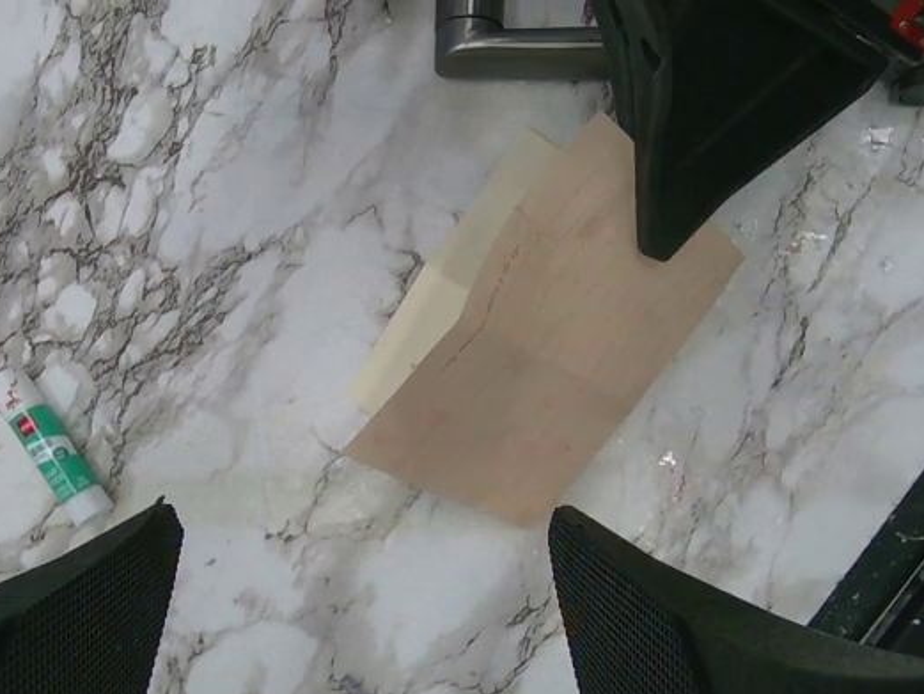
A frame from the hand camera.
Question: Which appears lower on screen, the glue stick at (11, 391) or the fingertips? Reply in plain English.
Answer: The fingertips are lower in the photo.

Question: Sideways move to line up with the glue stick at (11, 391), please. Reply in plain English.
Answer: Roughly 7.1 in left for the glue stick at (11, 391).

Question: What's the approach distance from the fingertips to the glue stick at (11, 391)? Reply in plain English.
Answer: About 6.0 in.

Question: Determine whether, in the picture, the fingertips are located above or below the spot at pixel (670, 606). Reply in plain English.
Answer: In the picture, the fingertips are above the spot at pixel (670, 606).

